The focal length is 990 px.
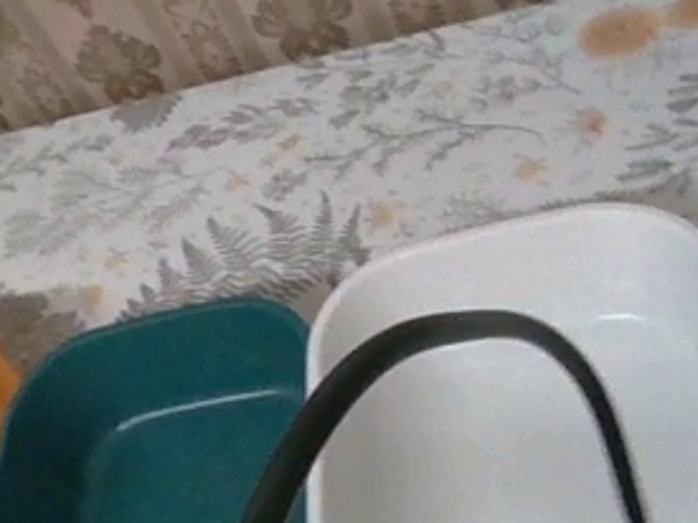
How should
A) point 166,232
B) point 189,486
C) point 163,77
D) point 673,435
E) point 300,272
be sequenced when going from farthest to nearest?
point 163,77 > point 166,232 > point 300,272 > point 189,486 > point 673,435

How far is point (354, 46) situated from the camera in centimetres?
67.1

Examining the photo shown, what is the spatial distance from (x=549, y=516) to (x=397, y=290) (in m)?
0.113

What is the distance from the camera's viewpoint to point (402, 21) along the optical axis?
2.138 ft

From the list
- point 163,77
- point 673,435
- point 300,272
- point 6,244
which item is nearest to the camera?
point 673,435

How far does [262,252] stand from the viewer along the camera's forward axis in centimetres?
56.5

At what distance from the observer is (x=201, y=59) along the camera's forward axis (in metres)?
0.688

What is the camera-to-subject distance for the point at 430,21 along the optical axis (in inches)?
25.60

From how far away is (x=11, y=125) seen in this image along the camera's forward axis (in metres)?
0.758

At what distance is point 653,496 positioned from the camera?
40.5 centimetres

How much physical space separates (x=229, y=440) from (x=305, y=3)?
30.2cm

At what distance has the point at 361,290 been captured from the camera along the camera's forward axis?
0.438 metres

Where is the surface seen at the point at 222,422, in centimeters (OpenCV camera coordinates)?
(-6.4, 8.1, 49.3)

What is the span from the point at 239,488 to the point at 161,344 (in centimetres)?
8.2

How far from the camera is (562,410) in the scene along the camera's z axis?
439 mm

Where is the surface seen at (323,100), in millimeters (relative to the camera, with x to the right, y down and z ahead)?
(-18, -100, 629)

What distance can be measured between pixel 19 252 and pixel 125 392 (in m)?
0.186

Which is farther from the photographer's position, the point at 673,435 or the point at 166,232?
the point at 166,232

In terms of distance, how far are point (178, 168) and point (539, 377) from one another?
0.290m

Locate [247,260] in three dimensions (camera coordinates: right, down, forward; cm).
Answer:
(-5.9, -0.1, 56.6)

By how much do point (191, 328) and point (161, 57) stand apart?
0.282 m

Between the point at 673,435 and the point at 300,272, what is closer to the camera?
the point at 673,435
